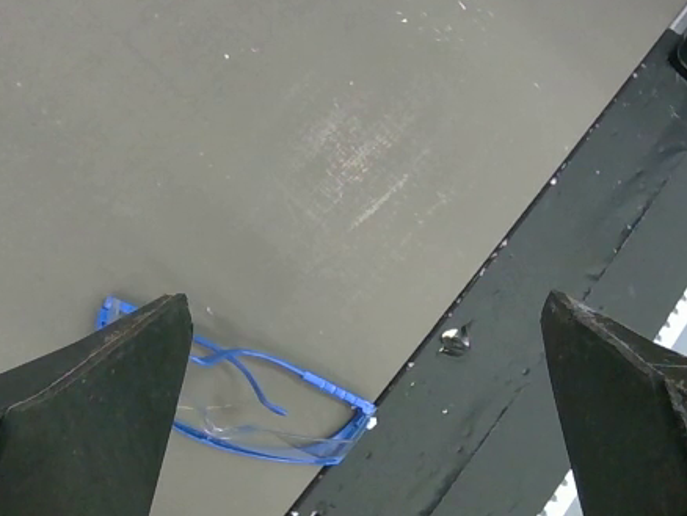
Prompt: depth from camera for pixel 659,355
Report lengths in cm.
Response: 10.1 cm or so.

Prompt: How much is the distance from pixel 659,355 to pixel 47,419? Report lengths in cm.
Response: My estimate is 9.5 cm.

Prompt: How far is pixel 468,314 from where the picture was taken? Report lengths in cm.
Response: It's 35.9 cm away.

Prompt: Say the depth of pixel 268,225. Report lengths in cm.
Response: About 34.0 cm from the camera.

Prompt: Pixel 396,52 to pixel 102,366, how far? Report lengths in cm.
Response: Looks like 30.8 cm.

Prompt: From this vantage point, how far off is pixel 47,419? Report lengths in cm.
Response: About 8.7 cm from the camera.

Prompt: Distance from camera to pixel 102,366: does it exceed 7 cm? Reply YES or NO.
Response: YES.

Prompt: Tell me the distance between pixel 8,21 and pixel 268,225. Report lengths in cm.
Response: I'd say 17.4 cm.

